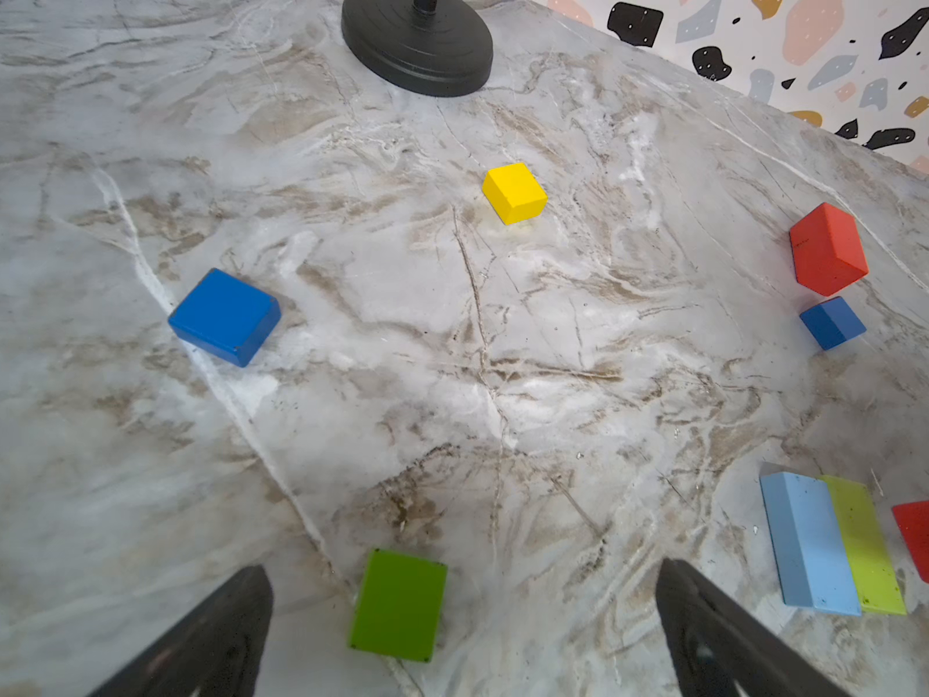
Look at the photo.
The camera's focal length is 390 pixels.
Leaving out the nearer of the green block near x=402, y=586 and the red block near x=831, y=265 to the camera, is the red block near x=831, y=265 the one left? yes
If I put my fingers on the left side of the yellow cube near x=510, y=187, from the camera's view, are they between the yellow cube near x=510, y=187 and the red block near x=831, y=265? no
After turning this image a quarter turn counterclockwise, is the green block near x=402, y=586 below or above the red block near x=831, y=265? below
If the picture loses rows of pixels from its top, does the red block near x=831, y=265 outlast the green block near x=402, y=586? no
